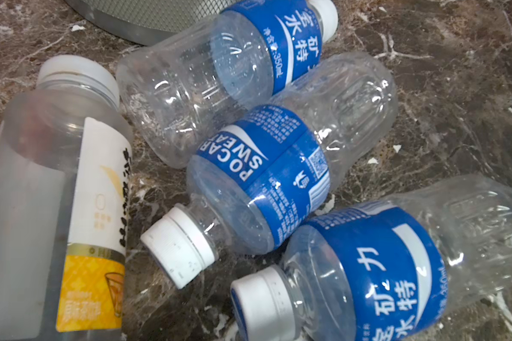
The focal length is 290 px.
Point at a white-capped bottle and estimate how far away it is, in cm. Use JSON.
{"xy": [264, 171], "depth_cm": 12.7}
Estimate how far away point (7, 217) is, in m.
0.108
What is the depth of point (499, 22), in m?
0.338
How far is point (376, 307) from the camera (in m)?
0.114
